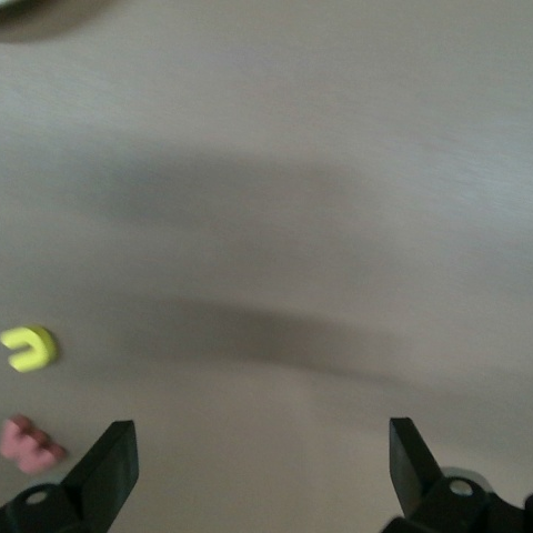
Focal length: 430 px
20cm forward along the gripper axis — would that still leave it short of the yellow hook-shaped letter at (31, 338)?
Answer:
No.
